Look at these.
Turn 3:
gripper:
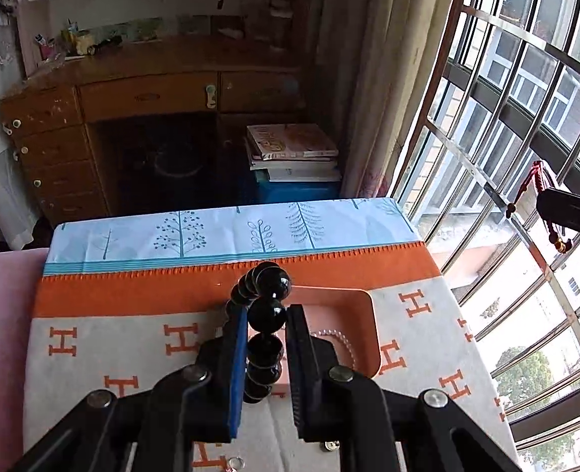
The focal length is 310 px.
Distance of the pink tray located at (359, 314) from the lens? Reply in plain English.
I'd say 0.404m.
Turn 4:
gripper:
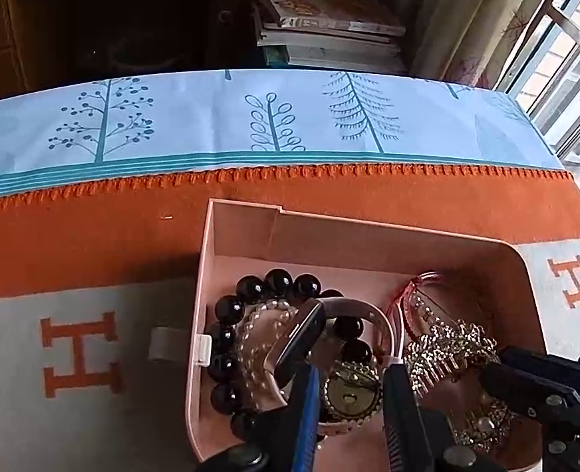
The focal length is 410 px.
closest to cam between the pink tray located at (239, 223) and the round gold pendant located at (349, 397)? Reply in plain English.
I'd say the round gold pendant.
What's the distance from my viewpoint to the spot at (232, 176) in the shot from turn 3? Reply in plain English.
I'd say 1.208m.
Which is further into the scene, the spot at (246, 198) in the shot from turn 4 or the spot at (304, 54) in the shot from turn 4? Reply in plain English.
The spot at (304, 54) in the shot from turn 4.
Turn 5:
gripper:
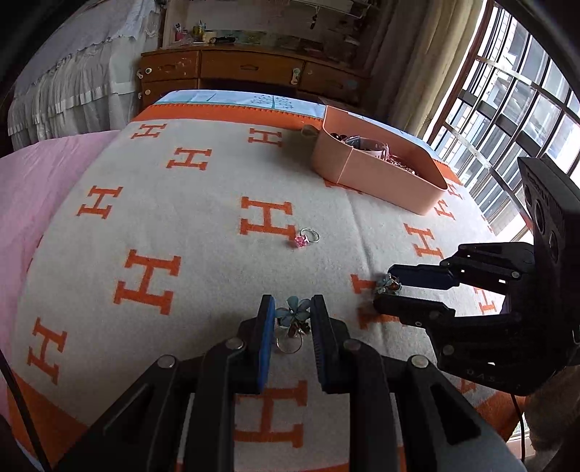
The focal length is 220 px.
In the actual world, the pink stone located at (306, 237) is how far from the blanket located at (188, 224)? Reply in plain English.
0.096m
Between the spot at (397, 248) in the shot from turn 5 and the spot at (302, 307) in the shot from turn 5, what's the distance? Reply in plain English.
It comes to 0.126m.
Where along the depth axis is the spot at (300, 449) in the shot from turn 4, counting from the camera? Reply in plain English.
Roughly 0.076m.
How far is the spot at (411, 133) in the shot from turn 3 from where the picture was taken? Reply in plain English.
Approximately 0.684m.
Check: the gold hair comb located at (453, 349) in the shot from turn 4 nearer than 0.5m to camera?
Yes
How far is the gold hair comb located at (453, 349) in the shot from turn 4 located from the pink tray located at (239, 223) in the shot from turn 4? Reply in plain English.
Close to 0.131m.
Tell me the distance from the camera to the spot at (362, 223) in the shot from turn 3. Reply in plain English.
Estimated at 0.553m.
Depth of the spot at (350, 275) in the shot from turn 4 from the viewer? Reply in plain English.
That's 0.232m.
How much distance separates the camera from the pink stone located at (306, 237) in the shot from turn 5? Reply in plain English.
Somewhere near 0.181m.
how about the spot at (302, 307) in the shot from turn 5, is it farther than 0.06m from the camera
Yes
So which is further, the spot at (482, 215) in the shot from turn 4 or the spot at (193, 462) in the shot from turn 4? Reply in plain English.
Probably the spot at (482, 215) in the shot from turn 4.
